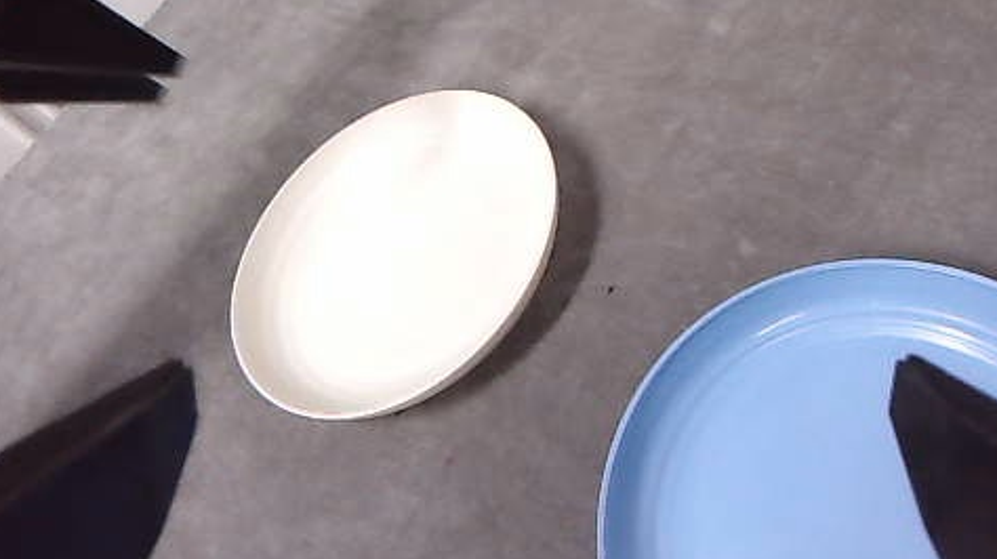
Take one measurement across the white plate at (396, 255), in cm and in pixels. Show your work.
Actual size: about 19.8 cm
Opposite edges: (260, 394), (533, 121)
Size in the image = sqrt((533 - 260)^2 + (394 - 121)^2) = 386 px
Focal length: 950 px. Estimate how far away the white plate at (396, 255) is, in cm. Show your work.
Depth = focal length * actual size / size in the image = 950 * 19.8 / 386 = 48.7 cm
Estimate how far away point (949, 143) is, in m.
0.423
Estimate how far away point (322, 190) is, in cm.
56.9
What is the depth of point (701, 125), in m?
0.488
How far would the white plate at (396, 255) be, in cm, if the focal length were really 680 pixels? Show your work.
Depth = focal length * actual size / size in the image = 680 * 19.8 / 386 = 34.9 cm
